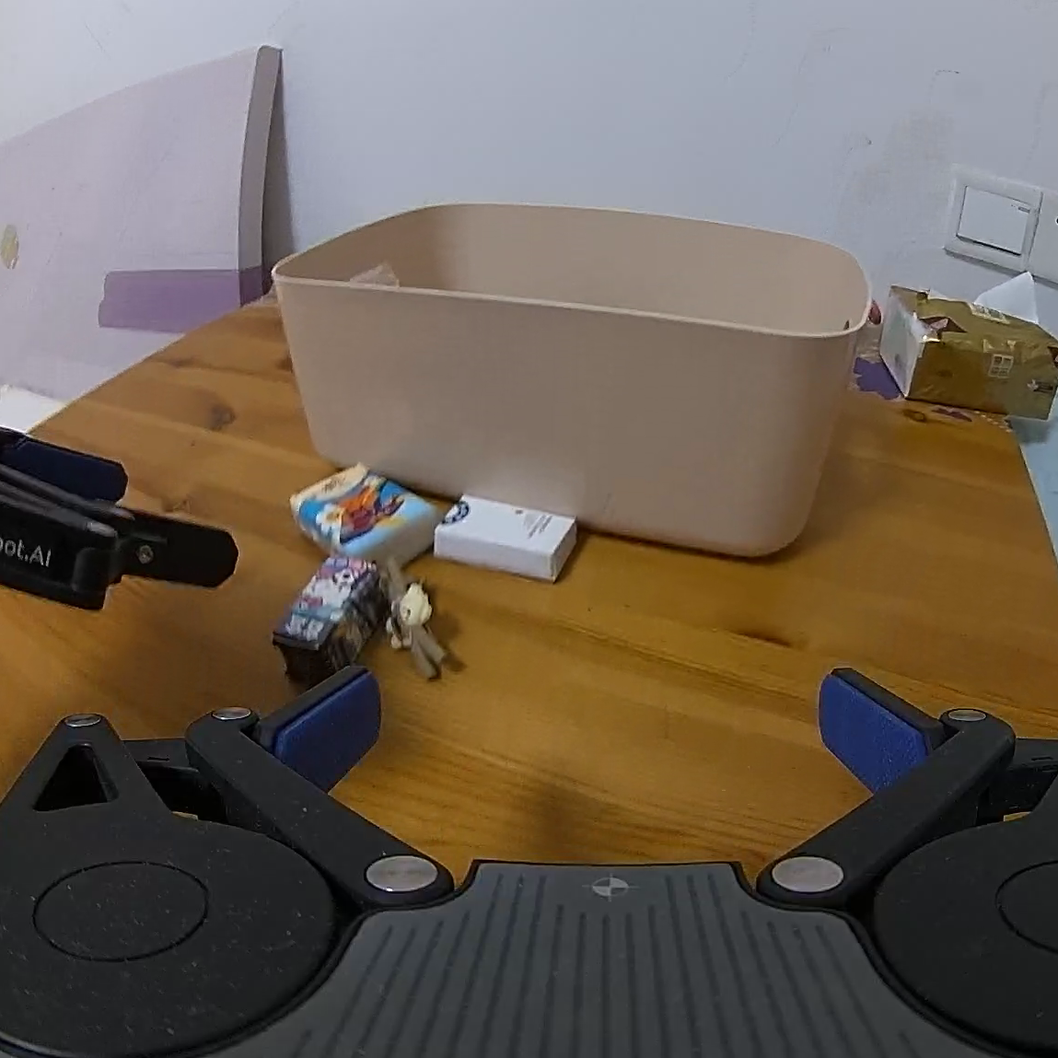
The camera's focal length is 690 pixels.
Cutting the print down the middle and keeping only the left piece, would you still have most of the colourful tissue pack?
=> Yes.
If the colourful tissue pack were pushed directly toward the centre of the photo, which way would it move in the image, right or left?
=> Right.
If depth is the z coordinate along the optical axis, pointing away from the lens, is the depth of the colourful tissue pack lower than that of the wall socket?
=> Yes.
